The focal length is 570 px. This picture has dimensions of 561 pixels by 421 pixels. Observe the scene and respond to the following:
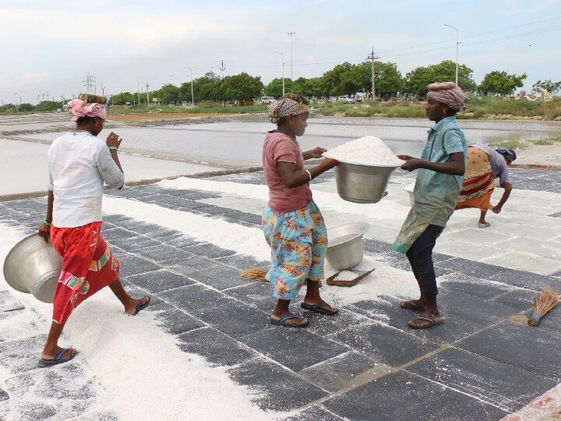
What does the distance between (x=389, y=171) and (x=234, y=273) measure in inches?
77.6

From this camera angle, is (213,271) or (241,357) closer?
(241,357)

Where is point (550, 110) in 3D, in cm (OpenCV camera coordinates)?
(1719, -638, 3625)

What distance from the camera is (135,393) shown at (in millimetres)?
2865

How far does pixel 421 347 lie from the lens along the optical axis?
3.36m

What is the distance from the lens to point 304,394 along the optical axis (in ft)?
9.35

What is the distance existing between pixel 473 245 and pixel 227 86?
75.7 m

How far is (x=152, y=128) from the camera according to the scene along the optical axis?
35531 mm

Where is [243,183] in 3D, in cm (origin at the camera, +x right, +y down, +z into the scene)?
(-64, -46, 981)

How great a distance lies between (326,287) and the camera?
4.48 m

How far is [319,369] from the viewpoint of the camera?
311 centimetres

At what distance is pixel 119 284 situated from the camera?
3768mm

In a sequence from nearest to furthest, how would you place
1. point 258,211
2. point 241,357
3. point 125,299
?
point 241,357
point 125,299
point 258,211

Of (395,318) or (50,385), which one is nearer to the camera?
(50,385)

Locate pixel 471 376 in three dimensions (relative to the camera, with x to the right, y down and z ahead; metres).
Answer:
(1.00, 0.87, 2.99)

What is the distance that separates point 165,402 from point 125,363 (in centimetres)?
52

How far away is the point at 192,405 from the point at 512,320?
219cm

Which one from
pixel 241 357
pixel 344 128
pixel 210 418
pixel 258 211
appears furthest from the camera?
pixel 344 128

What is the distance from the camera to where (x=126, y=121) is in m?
43.1

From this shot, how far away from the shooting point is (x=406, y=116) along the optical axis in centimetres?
4200

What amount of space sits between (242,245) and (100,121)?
266 centimetres

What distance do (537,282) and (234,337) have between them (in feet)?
8.23

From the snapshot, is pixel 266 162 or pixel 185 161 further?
pixel 185 161
